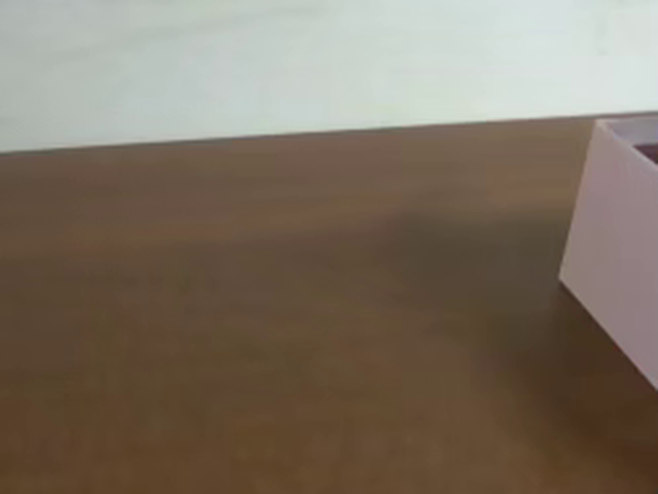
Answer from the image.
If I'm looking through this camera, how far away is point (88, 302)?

43.8 cm

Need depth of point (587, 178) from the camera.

45.3 cm

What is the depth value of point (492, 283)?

47.9 cm

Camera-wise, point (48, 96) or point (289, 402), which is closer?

point (289, 402)

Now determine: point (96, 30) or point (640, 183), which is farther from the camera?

point (96, 30)

